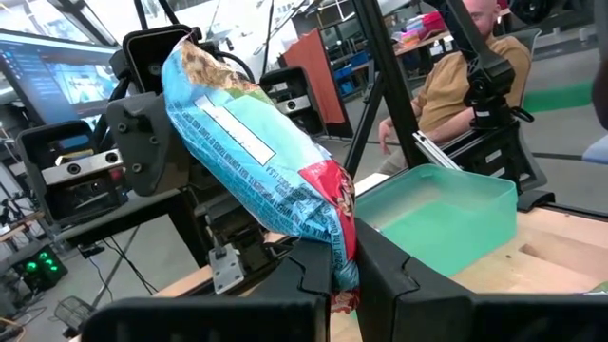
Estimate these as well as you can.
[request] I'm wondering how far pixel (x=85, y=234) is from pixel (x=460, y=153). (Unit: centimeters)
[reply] 105.4 centimeters
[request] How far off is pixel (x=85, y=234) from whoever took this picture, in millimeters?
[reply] 920 millimeters
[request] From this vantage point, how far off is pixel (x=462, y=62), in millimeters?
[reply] 1272 millimeters
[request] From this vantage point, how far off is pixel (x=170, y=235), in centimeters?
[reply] 372.6 centimeters
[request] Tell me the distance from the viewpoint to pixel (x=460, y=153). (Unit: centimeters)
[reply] 63.9 centimeters
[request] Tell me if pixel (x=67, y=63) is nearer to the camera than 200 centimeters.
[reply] yes
